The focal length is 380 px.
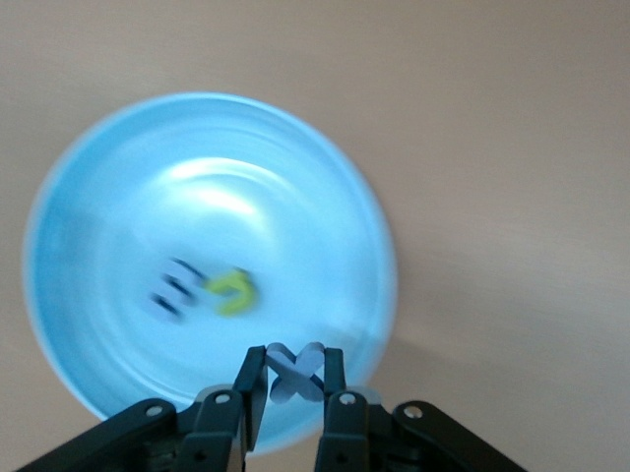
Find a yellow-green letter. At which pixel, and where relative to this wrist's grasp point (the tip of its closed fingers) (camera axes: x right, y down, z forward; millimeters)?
[244, 291], offset (-31, -33, 53)

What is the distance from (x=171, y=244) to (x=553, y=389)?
24.5cm

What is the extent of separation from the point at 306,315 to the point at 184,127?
0.411 ft

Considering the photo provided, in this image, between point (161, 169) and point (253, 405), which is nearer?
point (253, 405)

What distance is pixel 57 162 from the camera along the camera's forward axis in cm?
22.8

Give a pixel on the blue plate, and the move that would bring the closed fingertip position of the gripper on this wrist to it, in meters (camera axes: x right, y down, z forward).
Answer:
(89, 177), offset (-0.116, -0.097, 0.044)

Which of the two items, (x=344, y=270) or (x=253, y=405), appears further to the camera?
(x=344, y=270)

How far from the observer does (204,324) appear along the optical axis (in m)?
0.227

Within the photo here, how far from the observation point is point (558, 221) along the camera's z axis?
0.221 meters

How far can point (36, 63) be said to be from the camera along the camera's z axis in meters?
0.224

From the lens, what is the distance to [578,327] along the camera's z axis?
22.6cm

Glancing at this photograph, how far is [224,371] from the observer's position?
22.9cm

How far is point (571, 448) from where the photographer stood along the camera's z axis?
0.232m

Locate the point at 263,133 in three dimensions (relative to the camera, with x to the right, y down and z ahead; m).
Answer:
(-0.029, -0.058, 0.205)

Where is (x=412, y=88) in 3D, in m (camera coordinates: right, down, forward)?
(0.054, -0.087, 0.217)

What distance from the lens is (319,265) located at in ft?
0.715

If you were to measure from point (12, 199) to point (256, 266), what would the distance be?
0.157 metres

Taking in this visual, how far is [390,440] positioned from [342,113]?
0.172m

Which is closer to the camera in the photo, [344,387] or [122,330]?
[344,387]
